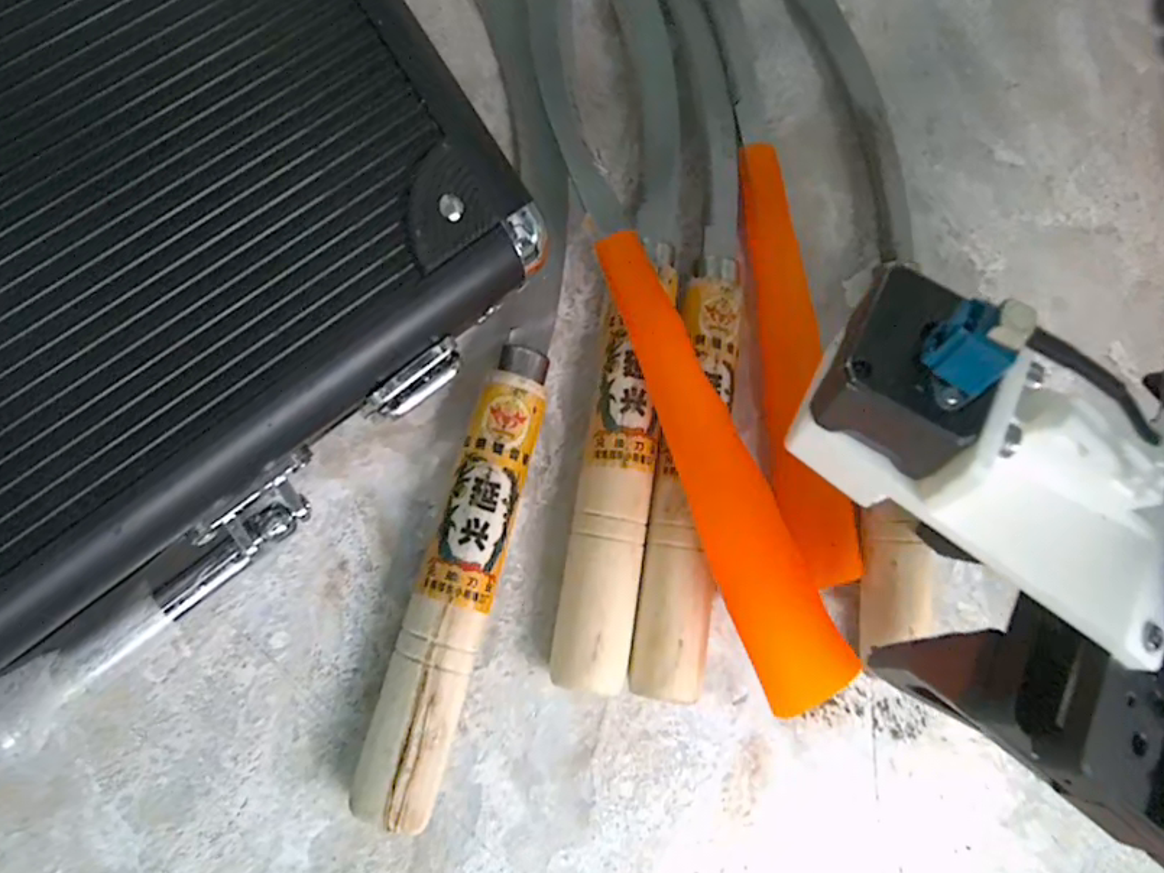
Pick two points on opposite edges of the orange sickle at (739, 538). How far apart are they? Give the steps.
Actual span ≈ 13.2 cm
Opposite edges: (606, 280), (823, 701)
Span in pixels = √((823 - 606)² + (701 - 280)²) = 474 px
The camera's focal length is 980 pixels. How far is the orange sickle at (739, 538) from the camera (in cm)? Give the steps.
Distance from the camera = focal length × actual span / span in pixels = 980 × 13.2 / 474 = 27.3 cm
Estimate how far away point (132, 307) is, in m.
0.23
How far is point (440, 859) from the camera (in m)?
0.30
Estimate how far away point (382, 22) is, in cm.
25.0
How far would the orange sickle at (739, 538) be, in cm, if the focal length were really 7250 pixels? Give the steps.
Distance from the camera = focal length × actual span / span in pixels = 7250 × 13.2 / 474 = 201.9 cm
